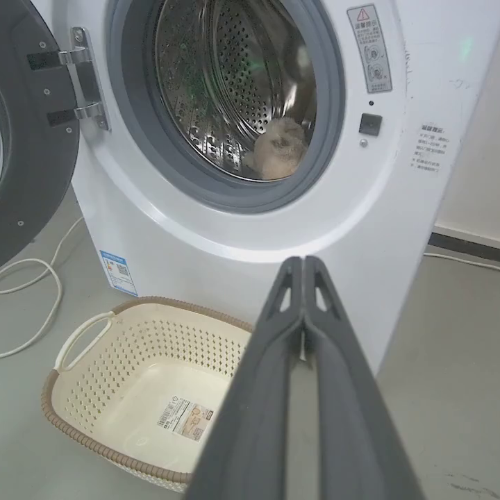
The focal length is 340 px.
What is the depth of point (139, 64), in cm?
47.9
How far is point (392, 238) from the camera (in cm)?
42.3
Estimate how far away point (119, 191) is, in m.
0.573
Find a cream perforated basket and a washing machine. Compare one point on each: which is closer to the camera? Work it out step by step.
Cream perforated basket: pixel (131, 398), depth ≈ 59.7 cm
Washing machine: pixel (255, 120), depth ≈ 83.2 cm
Compare the depths: 59.7 < 83.2
Closer: cream perforated basket
